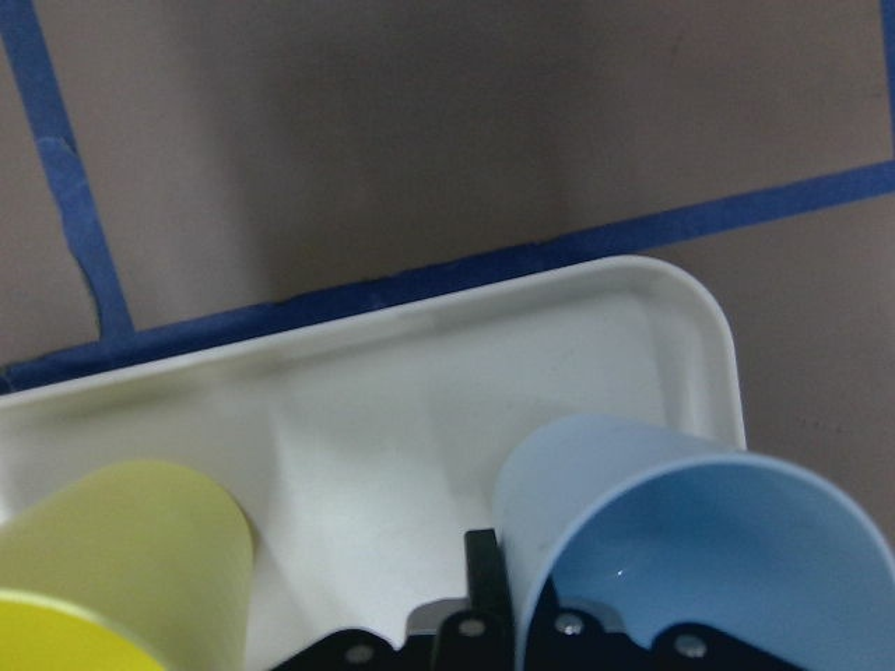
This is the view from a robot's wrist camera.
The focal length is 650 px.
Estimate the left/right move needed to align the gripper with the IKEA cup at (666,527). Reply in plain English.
To line the gripper up with the IKEA cup at (666,527), it needs to move 5.0cm right.
